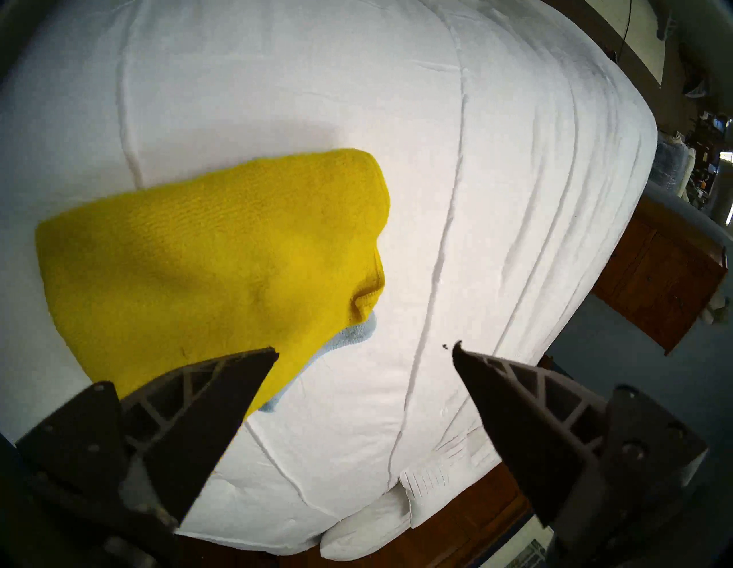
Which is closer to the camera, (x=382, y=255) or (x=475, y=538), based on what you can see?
(x=382, y=255)

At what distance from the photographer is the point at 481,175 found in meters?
0.240

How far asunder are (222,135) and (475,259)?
10.55 inches

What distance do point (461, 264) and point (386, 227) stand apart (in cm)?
12.3

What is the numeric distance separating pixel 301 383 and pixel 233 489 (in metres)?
0.234

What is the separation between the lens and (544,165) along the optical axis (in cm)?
29.2

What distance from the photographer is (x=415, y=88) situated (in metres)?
0.173

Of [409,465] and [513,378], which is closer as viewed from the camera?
[513,378]

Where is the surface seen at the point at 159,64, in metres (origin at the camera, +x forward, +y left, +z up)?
(0.103, 0.094, 0.099)

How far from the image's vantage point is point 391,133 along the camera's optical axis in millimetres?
175

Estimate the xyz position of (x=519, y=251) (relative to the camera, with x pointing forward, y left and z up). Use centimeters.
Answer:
(36.5, -21.4, 3.6)

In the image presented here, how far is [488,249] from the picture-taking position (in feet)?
1.027

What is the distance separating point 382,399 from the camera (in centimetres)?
38.1

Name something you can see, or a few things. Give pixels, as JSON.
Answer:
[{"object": "yellow towel", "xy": [206, 270]}]

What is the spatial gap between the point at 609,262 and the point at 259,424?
1.987 meters

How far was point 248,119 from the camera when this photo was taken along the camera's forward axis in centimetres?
13.2

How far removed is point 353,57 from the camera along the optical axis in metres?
0.148

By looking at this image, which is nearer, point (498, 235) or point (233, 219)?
point (233, 219)
